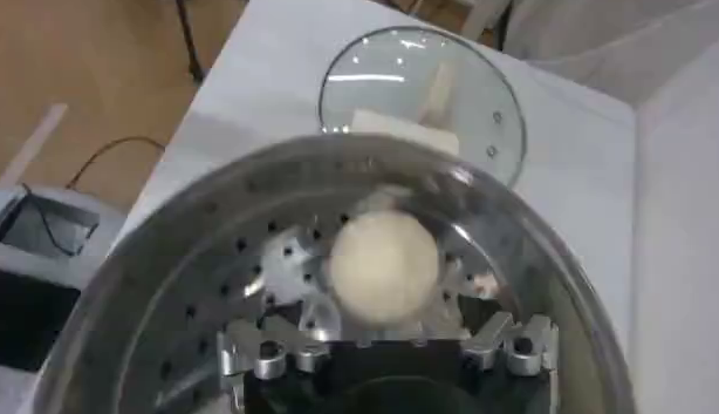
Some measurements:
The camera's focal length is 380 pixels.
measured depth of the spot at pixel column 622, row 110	57.2 centimetres
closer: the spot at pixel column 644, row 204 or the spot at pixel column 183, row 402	The spot at pixel column 183, row 402
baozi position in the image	column 383, row 265
